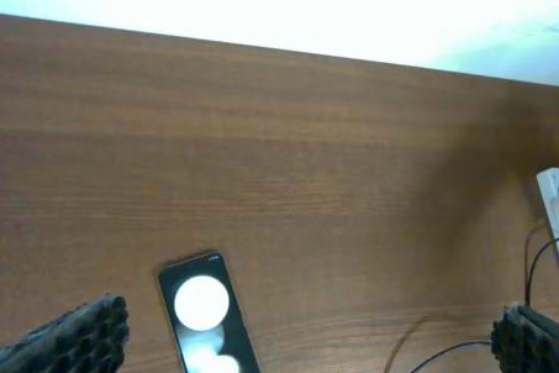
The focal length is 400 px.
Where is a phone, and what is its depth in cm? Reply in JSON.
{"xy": [205, 318], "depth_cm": 42.7}
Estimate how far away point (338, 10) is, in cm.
54.0
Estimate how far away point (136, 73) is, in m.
0.503
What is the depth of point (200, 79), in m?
0.533
